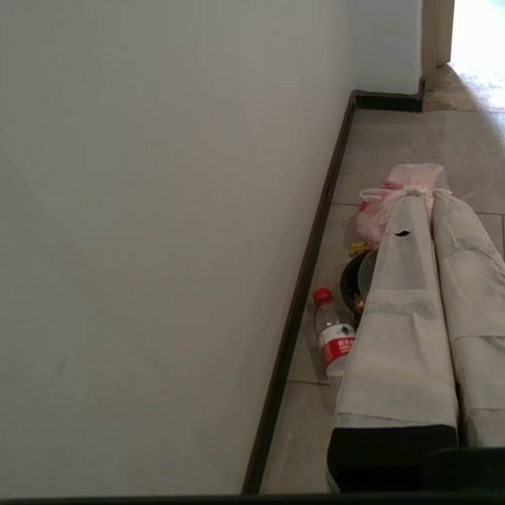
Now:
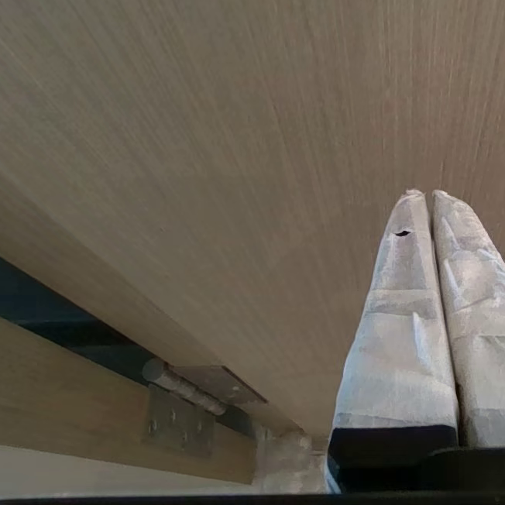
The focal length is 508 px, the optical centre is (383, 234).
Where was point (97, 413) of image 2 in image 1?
out of view
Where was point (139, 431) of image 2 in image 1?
out of view
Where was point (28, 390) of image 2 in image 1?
out of view
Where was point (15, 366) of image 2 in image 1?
out of view
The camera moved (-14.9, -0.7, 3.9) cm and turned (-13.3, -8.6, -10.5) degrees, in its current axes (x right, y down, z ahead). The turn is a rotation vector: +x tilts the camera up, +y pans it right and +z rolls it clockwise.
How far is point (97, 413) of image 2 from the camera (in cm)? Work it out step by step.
Match in image 1: out of view, so can't triangulate
Depth ≈ 33.4 cm
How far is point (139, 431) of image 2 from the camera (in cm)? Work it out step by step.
Match in image 1: out of view, so can't triangulate
Depth ≈ 38.8 cm
